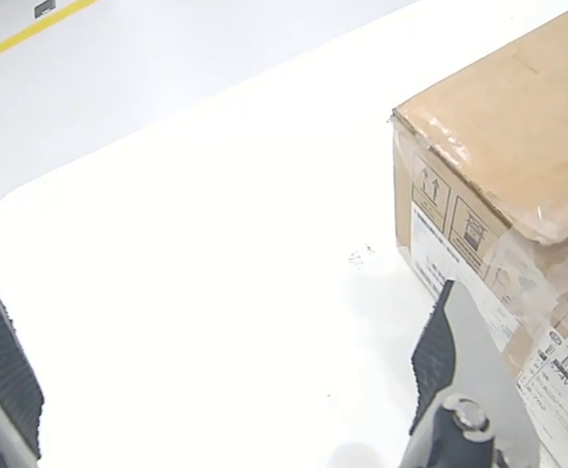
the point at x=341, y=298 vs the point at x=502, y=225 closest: the point at x=502, y=225
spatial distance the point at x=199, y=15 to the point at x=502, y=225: 1768 millimetres
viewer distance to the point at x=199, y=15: 1735 millimetres
